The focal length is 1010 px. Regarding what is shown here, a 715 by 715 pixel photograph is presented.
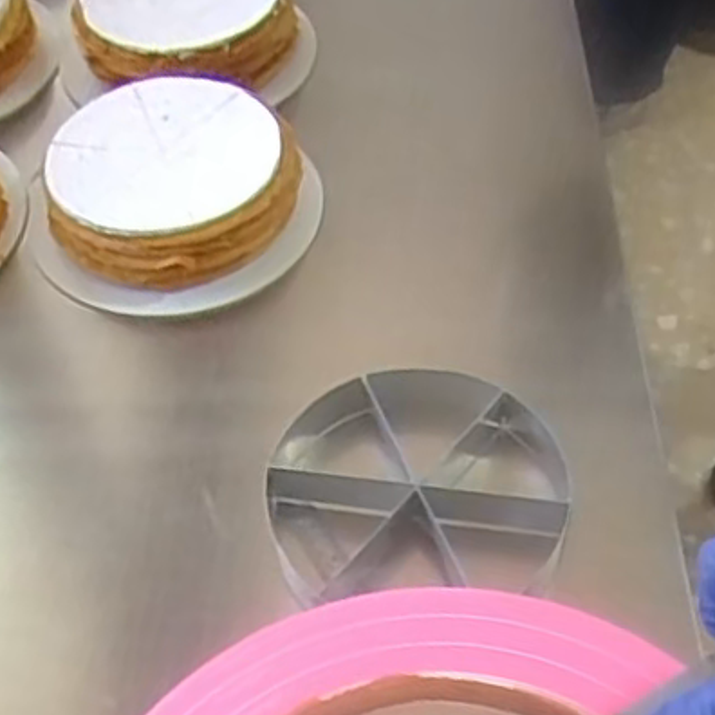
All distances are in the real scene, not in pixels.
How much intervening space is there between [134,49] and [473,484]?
1.494ft

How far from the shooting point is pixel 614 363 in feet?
2.14

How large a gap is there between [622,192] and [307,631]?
1439mm

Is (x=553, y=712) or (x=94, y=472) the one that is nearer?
(x=553, y=712)

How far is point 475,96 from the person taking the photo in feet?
3.35

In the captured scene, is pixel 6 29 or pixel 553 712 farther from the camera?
pixel 6 29

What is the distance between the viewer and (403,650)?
0.40 metres

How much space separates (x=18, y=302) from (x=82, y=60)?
24.9 cm

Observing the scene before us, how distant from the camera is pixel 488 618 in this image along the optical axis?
40.4cm

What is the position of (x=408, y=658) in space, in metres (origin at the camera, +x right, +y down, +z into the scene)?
(0.021, 0.121, 0.396)

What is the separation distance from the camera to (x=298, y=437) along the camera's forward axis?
61.2 cm

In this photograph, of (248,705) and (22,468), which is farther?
(22,468)

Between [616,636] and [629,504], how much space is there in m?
0.21

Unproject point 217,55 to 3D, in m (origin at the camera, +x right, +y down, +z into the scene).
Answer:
(-0.110, -0.238, 0.824)

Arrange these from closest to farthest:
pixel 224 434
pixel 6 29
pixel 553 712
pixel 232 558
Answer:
pixel 553 712
pixel 232 558
pixel 224 434
pixel 6 29

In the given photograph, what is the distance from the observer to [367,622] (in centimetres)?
40.6

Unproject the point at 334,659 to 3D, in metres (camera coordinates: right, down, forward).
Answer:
(-0.009, 0.122, 0.397)

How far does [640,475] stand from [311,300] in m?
0.25

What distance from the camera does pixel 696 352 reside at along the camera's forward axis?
5.148 feet

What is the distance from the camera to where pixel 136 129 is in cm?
75.3

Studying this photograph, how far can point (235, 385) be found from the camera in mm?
667

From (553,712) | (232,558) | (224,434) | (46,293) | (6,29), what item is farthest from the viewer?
(6,29)

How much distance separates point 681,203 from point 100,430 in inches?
52.45
